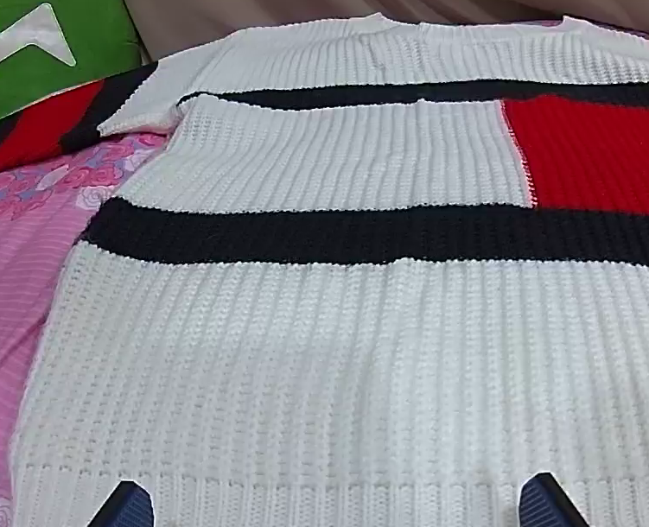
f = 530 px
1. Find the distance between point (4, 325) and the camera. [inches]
Looking through the camera, point (4, 325) is about 8.9in away.
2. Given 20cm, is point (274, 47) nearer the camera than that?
nope
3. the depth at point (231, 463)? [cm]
Point (231, 463) is at a depth of 14.4cm.
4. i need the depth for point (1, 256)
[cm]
Point (1, 256) appears at a camera distance of 29.0cm.
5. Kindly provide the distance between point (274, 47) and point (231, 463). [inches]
The distance separating point (274, 47) and point (231, 463) is roughly 15.4in.
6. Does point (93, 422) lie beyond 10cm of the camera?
yep
